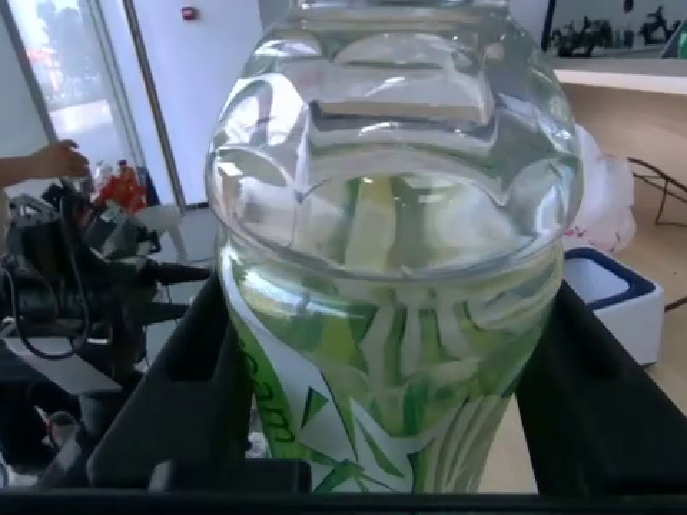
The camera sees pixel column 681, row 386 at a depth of 34 centimeters.
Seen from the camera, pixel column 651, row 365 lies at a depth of 37 centimeters.
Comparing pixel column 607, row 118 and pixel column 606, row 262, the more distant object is pixel column 607, row 118.
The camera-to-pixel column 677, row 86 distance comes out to 52 centimeters.
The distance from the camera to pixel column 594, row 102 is 84 centimeters.
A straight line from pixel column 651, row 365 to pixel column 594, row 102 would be 63 centimeters long.
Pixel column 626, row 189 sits 51 centimeters from the camera.
